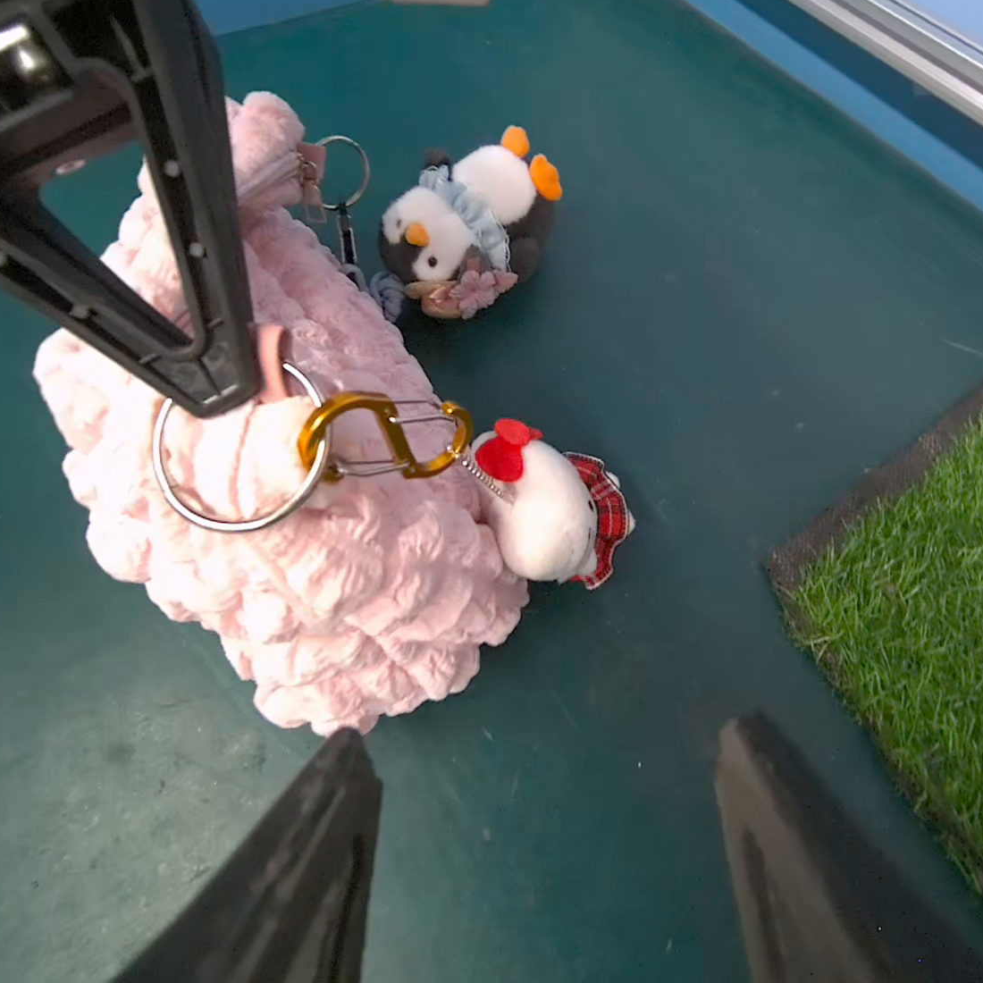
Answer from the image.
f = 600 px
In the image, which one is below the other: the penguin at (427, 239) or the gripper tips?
the gripper tips
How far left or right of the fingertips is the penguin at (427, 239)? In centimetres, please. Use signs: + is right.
-6.1
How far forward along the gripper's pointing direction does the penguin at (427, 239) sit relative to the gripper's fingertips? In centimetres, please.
28.7
